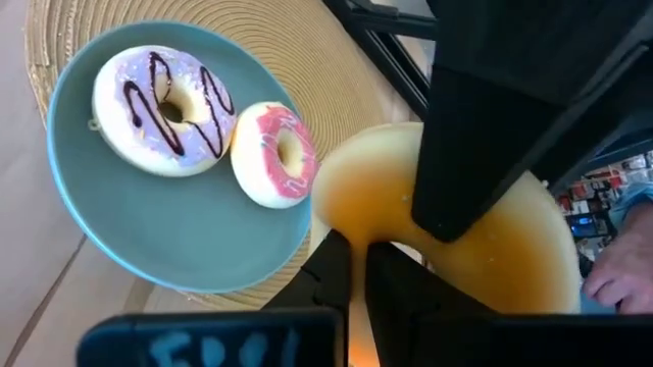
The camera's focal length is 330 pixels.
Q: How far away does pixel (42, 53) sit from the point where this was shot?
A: 17.9 centimeters
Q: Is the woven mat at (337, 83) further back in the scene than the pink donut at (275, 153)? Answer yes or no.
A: yes
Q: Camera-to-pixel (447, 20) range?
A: 6.4 centimeters
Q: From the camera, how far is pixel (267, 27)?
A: 32.0 centimeters
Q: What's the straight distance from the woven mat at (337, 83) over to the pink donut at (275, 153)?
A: 19.0 centimeters
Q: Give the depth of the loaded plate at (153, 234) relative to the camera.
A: 19.4 centimeters
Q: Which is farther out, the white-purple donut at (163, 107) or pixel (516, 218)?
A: the white-purple donut at (163, 107)
